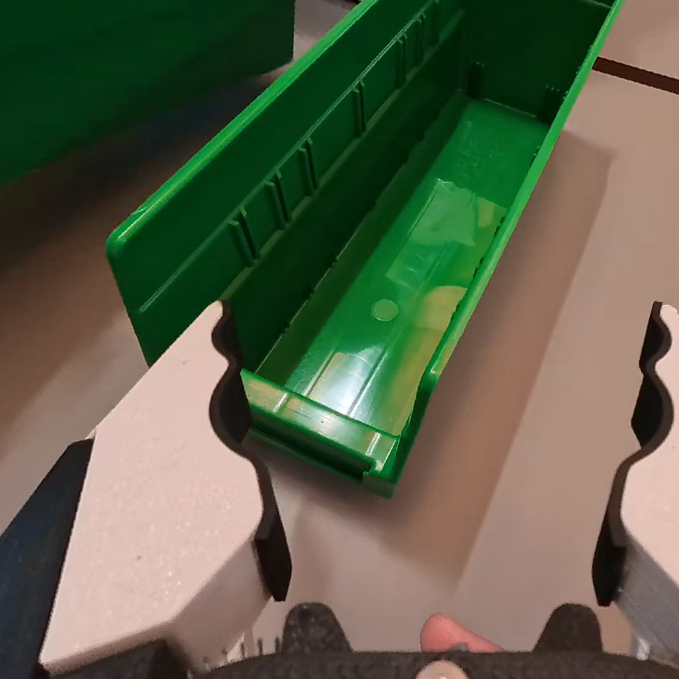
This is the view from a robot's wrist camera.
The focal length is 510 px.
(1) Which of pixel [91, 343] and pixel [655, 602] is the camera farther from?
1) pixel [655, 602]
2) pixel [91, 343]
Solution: 2
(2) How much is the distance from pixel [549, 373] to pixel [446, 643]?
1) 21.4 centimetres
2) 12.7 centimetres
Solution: 2
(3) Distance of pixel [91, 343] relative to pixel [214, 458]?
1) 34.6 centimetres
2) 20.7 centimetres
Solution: 2
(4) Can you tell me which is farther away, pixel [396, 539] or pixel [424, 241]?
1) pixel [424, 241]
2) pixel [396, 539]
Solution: 1
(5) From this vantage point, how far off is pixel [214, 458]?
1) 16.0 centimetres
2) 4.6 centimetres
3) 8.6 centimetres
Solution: 3
